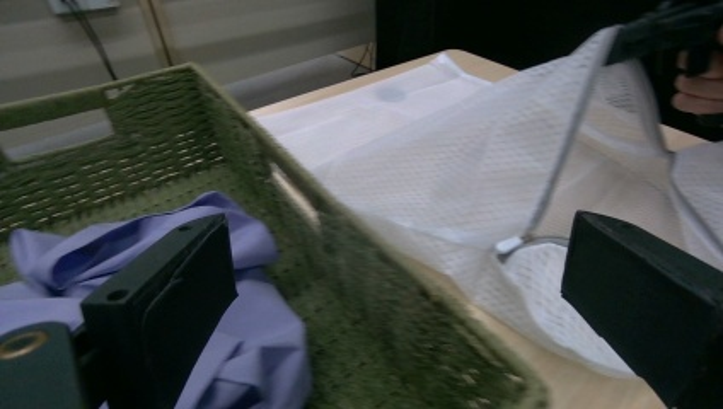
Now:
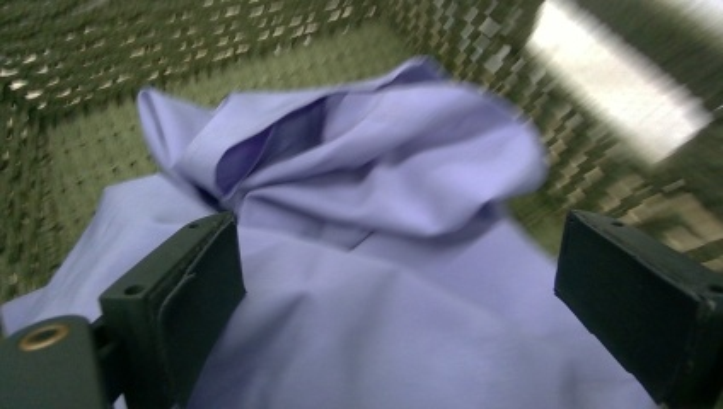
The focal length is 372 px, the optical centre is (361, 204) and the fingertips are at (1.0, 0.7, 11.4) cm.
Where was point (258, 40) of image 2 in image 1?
[130, 185]
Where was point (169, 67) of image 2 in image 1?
[57, 211]
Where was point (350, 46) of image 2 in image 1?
[201, 182]
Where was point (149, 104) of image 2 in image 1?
[19, 238]
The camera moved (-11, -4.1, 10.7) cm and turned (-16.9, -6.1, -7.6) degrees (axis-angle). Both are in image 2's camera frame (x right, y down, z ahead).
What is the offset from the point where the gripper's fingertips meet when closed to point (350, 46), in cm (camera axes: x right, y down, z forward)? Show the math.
In image 1: (201, 182)
Lens distortion: small
With the camera's turn undone = (201, 182) rotated by (16.9, 6.1, 7.6) degrees = (249, 50)
Shift in x = 249 − 350 = -101 px
Pixels from centre = 249 − 361 = -112 px
Depth = (focal length × move right − pixels from centre × move ahead) ÷ shift = (372 × (-11) − (-112) × 10.7) ÷ (-101) = (-4092 − (-1198.4)) ÷ (-101) = -2893.6 ÷ (-101) = 28.6 cm
Right of the camera = (x − centre x) × depth ÷ focal length = (350 − 361) × 28.6 ÷ 372 = -0.8 cm
Down from the camera = (y − centre y) × depth ÷ focal length = (46 − 204) × 28.6 ÷ 372 = -12.1 cm
From the fingertips = (right, down, depth) − fingertips = (-0.8, -12.1, 28.6) − (1.0, 0.7, 11.4) = (-1.8, -12.8, 17.2) cm
Would the fingertips close on that exact spot? no
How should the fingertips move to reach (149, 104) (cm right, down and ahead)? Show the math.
In image 1: (19, 238)
Lens distortion: small
With the camera's turn undone = (19, 238) rotated by (16.9, 6.1, 7.6) degrees = (82, 88)
Shift in x = 82 − 149 = -67 px
Pixels from centre = 82 − 361 = -279 px
Depth = (focal length × move right − pixels from centre × move ahead) ÷ shift = (372 × (-11) − (-279) × 10.7) ÷ (-67) = (-4092 − (-2985.3)) ÷ (-67) = -1106.7 ÷ (-67) = 16.5 cm
Right of the camera ≈ -9.6 cm
Down from the camera ≈ -4.5 cm
From the fingertips = (right, down, depth) − fingertips = (-9.6, -4.5, 16.5) − (1.0, 0.7, 11.4) = (-10.6, -5.2, 5.1) cm
Would the fingertips close on that exact spot? no
